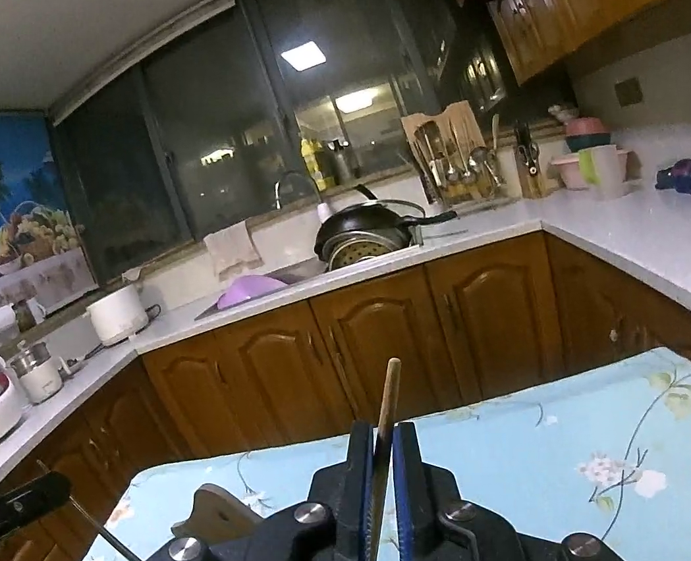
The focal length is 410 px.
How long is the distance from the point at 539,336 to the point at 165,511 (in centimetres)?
113.1

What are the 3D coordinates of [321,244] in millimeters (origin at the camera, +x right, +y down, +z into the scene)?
(-82, -121, 1355)

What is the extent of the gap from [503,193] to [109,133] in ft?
6.698

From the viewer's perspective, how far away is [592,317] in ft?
2.714

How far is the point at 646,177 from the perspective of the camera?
1151 millimetres

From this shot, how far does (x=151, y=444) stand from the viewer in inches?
47.86

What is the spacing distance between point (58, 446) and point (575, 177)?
188.3 centimetres

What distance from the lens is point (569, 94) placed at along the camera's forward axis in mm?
1603

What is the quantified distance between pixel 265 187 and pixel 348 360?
1.045 metres

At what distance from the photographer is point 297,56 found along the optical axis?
176.2cm

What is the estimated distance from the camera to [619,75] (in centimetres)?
112.7

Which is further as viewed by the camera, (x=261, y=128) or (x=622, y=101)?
(x=261, y=128)

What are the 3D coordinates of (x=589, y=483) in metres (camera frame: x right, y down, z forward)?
(0.203, 0.165, 0.260)

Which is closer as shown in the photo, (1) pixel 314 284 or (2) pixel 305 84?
(1) pixel 314 284

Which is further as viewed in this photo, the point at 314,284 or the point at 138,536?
the point at 314,284

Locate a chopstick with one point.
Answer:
[390,390]

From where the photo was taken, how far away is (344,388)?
4.150ft

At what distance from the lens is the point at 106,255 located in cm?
203.2
